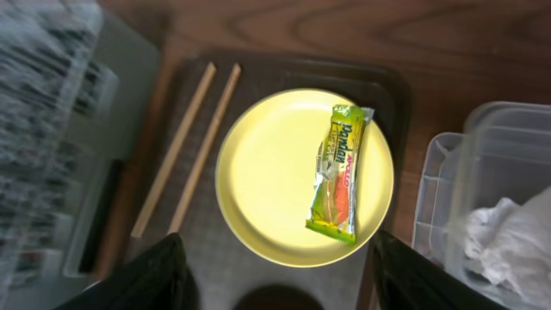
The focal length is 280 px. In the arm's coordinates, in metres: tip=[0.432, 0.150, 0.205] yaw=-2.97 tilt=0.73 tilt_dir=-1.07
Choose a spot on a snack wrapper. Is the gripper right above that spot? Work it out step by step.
Snack wrapper: at (331, 218)
Going straight down, the gripper lands at: (328, 237)
Offset right in the image ≈ 0.004 m
Offset up in the image ≈ 0.018 m
Image right, in the arm's axes = (cos(yaw), sin(yaw)) = (cos(-2.97), sin(-2.97)) = (-0.985, -0.171)
Image up, in the arm's axes = (-sin(yaw), cos(yaw)) = (0.171, -0.985)
Move = offset right × image right + offset up × image up = 0.004 × (-0.985, -0.171) + 0.018 × (0.171, -0.985) = (-0.001, -0.018) m
New position = tip + move = (0.432, 0.150) + (-0.001, -0.018) = (0.431, 0.132) m
Length of the move = √((-0.001)² + (-0.018)²) = 0.018 m
Lined up (within 0.02 m)? 0.018 < 0.02, so yes
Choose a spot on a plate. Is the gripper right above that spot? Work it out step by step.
Plate: at (276, 134)
Going straight down, the gripper lands at: (328, 237)
Offset right in the image ≈ -0.054 m
Offset up in the image ≈ 0.111 m
Image right, in the arm's axes = (cos(yaw), sin(yaw)) = (cos(-2.97), sin(-2.97)) = (-0.985, -0.171)
Image up, in the arm's axes = (-sin(yaw), cos(yaw)) = (0.171, -0.985)
Move = offset right × image right + offset up × image up = -0.054 × (-0.985, -0.171) + 0.111 × (0.171, -0.985) = (0.072, -0.100) m
New position = tip + move = (0.432, 0.150) + (0.072, -0.100) = (0.504, 0.050) m
Length of the move = √(0.072² + (-0.100)²) = 0.123 m
Lined up (within 0.02 m)? 0.123 ≥ 0.02, so no
